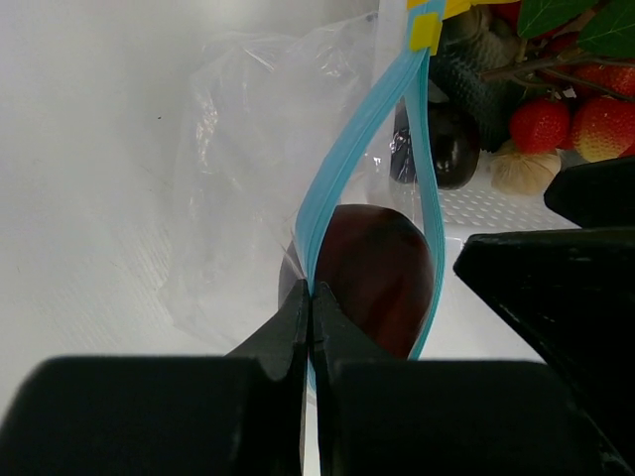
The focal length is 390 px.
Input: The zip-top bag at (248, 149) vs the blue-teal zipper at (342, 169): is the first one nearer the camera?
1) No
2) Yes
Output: 1
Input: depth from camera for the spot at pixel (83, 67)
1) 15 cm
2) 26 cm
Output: 2
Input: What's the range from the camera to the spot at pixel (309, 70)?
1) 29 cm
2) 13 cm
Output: 1
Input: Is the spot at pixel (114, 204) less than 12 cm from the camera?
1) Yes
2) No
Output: 2
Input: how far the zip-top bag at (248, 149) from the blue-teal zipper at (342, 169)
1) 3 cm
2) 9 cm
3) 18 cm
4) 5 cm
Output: 3
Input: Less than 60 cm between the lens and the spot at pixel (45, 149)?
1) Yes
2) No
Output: 1
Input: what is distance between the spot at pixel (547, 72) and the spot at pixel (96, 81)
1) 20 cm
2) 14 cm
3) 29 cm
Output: 3
